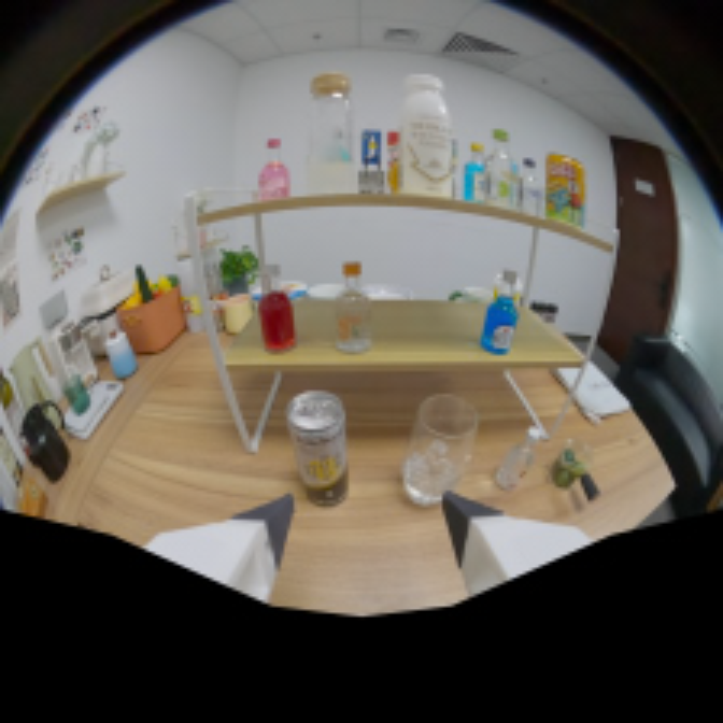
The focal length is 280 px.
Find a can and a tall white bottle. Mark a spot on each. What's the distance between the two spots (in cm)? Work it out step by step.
Can: pixel (314, 421), depth ≈ 24.5 cm
Tall white bottle: pixel (424, 159), depth ≈ 20.0 cm
Gap in the image plane ≈ 25.5 cm
Depth gap = 24.5 − 20.0 = 4.5 cm
Straight-line distance = √(gap in the image plane² + depth gap²) = √(25.5² + 4.5²) = 25.9 cm
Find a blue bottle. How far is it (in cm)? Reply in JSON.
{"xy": [501, 321], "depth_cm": 29.1}
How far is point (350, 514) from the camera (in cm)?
30.6
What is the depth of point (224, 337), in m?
0.70
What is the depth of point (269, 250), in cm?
191.2
